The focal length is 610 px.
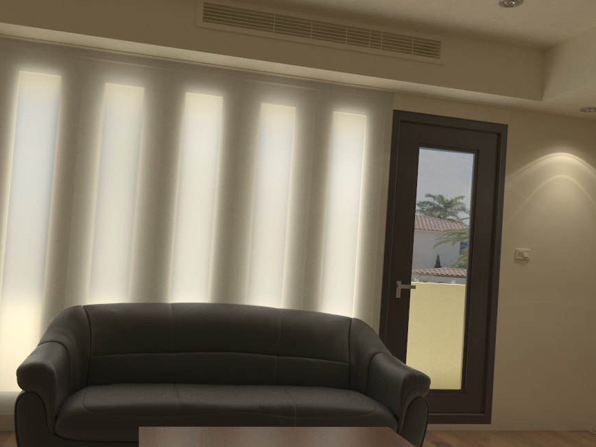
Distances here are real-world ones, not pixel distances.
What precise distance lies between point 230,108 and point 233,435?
2.50 m

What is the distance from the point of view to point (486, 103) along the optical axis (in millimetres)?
4903

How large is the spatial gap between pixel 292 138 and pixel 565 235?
2449 mm

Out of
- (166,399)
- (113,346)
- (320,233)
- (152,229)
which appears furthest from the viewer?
(320,233)

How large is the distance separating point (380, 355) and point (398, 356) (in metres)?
0.71

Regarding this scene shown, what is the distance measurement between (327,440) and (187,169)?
7.57ft

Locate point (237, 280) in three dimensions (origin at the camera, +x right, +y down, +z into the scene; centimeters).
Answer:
(-44, 41, 440)

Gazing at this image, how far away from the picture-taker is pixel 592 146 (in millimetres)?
5214

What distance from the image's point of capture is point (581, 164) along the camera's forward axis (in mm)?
5182

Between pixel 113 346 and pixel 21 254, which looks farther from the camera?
pixel 21 254

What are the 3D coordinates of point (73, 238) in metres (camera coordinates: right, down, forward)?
(-1.52, 0.10, 4.13)

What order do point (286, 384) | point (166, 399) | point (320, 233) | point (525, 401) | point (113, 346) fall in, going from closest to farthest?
1. point (166, 399)
2. point (113, 346)
3. point (286, 384)
4. point (320, 233)
5. point (525, 401)

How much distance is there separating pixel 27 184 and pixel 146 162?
2.60ft

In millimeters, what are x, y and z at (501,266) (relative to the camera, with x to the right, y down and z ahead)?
(1638, 346, 4959)

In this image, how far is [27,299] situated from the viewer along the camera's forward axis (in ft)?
13.3

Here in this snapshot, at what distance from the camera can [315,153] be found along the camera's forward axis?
15.0 ft

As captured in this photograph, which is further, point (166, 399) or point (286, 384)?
point (286, 384)

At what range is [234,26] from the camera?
13.7ft

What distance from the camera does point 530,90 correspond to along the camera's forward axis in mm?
4735

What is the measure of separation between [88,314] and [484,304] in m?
3.03

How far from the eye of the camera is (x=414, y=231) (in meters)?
4.84

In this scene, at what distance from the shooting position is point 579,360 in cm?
512

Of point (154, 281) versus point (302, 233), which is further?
point (302, 233)
